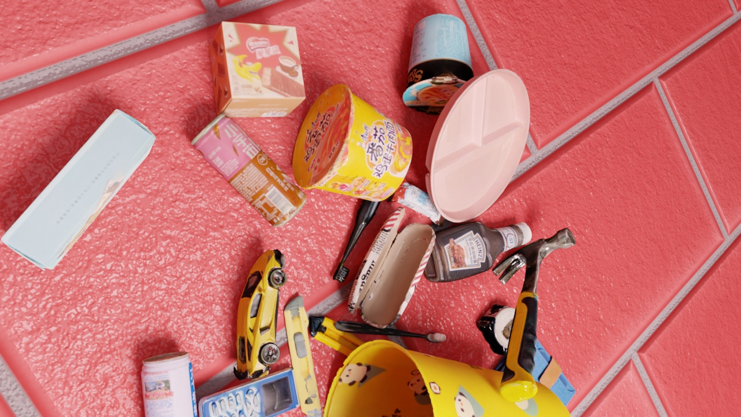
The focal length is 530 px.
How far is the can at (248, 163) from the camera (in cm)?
65.4
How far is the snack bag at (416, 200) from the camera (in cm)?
78.2
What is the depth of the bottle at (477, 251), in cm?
81.2
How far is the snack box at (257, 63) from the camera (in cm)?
66.2
